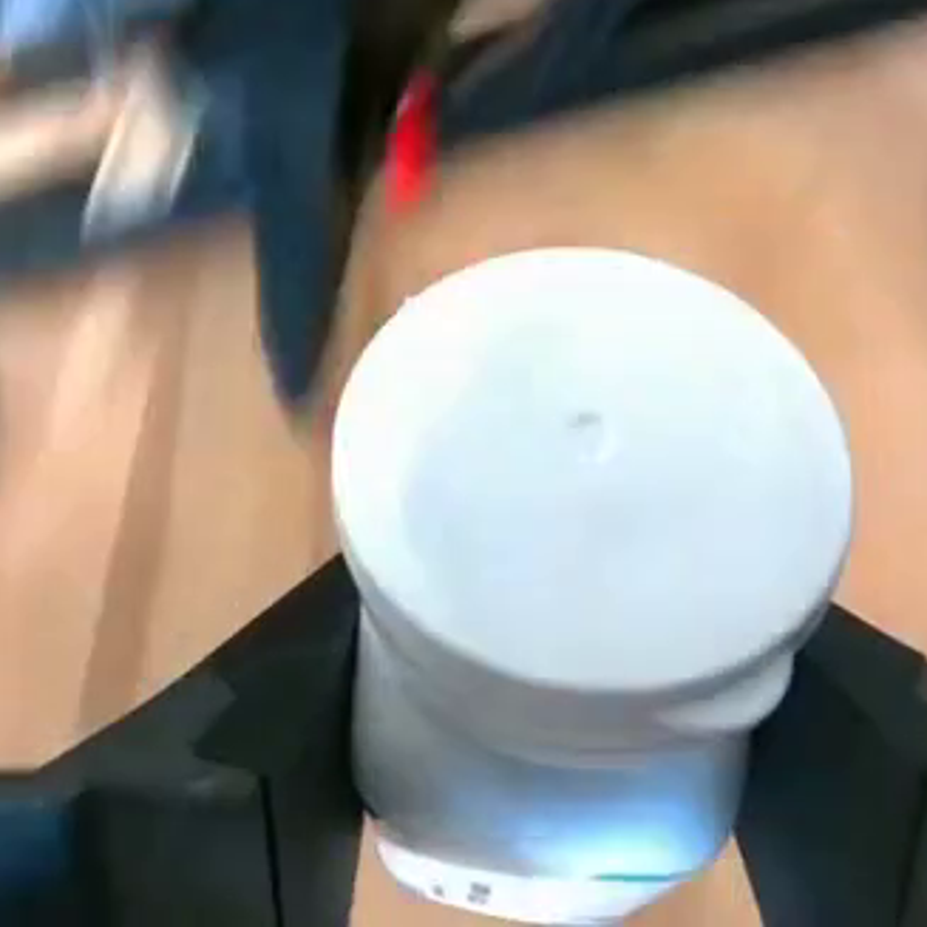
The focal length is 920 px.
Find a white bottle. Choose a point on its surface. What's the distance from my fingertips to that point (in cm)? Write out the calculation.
Where the fingertips would meet: at (535, 585), depth ≈ 11.0 cm
White bottle: at (591, 517), depth ≈ 6.9 cm
Ahead = object depth - fingertip depth = 6.9 - 11.0 = -4.1 cm
Right of the fingertips ≈ 0.0 cm
Down from the fingertips ≈ -1.2 cm
Straight-line distance = sqrt(ahead^2 + right^2 + down^2) = sqrt((-4.1)^2 + 0.0^2 + (-1.2)^2) = 4.3 cm
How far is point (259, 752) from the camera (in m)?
0.062
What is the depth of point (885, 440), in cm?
24.7
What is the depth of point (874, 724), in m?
0.065
